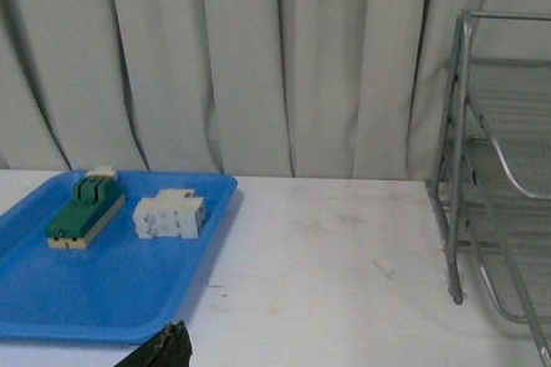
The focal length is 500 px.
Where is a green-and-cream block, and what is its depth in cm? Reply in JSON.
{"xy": [83, 207], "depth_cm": 59.0}
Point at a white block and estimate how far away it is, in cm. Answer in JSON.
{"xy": [171, 214], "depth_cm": 57.4}
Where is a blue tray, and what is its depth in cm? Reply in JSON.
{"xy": [16, 292], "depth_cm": 51.9}
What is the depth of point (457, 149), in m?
0.49
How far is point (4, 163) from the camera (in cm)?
72.8
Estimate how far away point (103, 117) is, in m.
0.69
